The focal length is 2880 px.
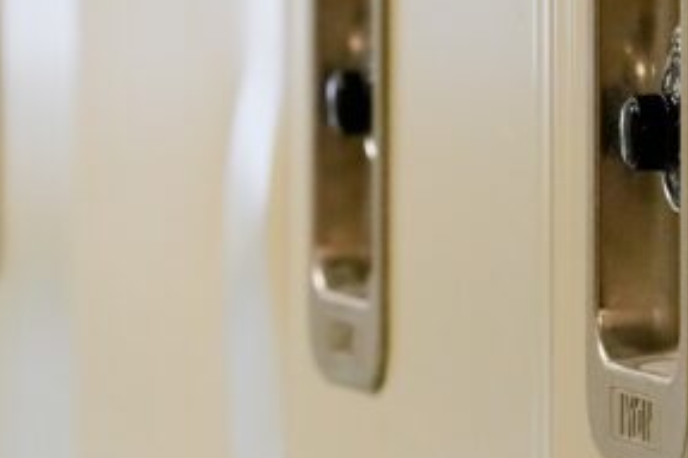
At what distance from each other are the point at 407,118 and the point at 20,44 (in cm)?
61

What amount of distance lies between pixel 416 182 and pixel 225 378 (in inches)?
11.0

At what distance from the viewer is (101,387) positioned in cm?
173

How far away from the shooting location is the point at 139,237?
1672 millimetres

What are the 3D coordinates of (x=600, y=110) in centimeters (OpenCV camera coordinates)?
(10, -5, 112)

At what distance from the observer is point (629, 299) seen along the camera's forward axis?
3.67 ft

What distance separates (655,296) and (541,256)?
0.27 feet

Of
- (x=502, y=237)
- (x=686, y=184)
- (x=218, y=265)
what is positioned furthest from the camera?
(x=218, y=265)

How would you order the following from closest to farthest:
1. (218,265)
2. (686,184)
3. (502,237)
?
(686,184), (502,237), (218,265)

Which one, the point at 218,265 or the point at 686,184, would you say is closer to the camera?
the point at 686,184

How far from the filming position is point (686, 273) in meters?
1.03

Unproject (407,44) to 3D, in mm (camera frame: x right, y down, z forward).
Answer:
(29, -84, 1314)

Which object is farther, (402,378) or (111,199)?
(111,199)

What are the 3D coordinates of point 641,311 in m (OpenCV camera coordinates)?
(0.12, 0.03, 1.12)

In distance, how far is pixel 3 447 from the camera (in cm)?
192

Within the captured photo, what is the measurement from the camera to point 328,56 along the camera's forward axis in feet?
4.60

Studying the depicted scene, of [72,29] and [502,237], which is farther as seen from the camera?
[72,29]

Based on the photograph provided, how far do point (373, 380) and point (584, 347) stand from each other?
230 mm

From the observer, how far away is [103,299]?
172 centimetres

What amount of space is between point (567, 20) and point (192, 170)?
1.57 ft

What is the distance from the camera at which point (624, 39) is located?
3.65 ft

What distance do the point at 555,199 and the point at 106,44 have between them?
1.94 ft

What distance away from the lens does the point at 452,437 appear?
1.28 m
